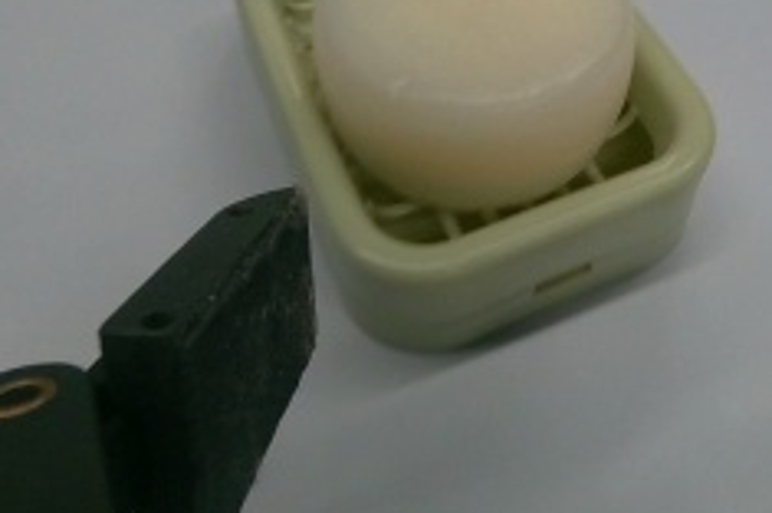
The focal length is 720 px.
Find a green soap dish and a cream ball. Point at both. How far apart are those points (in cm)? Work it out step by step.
Green soap dish: pixel (445, 274), depth ≈ 13.0 cm
Cream ball: pixel (474, 18), depth ≈ 13.7 cm
Difference in the image plane ≈ 4.9 cm
Depth difference = 13.7 - 13.0 = 0.7 cm
Total distance = √(difference in the image plane² + depth difference²) = √(4.9² + 0.7²) = 4.9 cm
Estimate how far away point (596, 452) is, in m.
0.14
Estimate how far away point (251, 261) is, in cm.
7.9
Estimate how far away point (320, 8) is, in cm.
14.5
